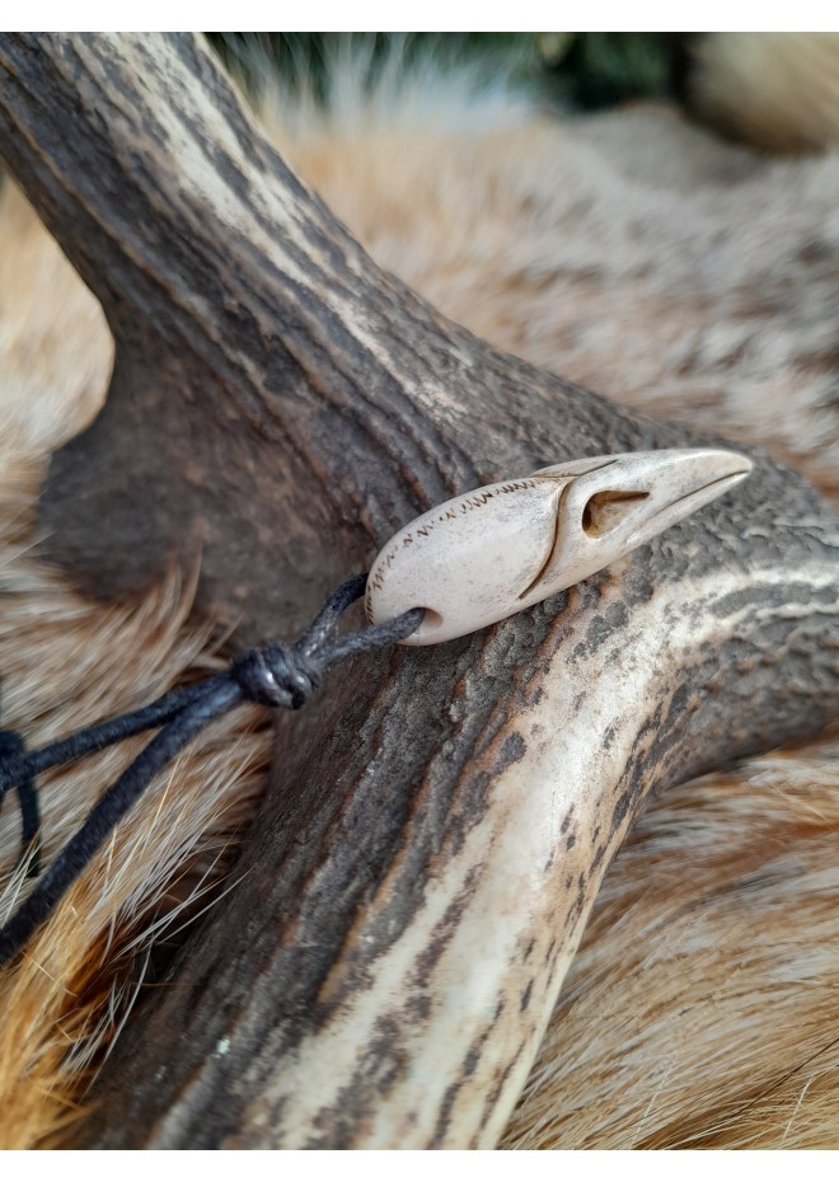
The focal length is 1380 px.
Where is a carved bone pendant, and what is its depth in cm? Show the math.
Location: (537, 536)
Edges: (365, 605), (743, 456)
Size in pixels = √((743 - 365)² + (605 - 456)²) = 406 px
Actual size ≈ 4.4 cm
Depth = focal length × actual size / size in pixels = 1380 × 4.4 / 406 = 15.0 cm
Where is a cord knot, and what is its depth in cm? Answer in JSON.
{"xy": [277, 675], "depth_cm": 14.6}
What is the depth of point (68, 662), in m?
0.186
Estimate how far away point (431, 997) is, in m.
0.141
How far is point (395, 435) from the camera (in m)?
0.169
